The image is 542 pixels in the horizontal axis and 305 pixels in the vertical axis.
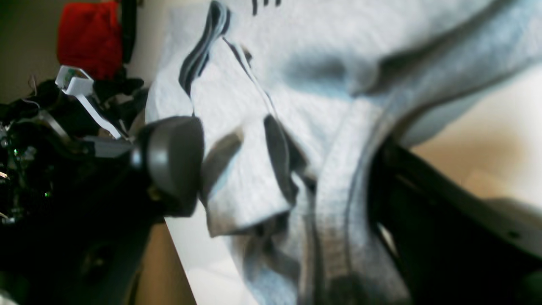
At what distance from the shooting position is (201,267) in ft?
0.70

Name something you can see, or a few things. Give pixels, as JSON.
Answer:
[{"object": "t-shirt", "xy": [322, 85]}]

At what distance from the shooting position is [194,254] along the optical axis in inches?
8.88
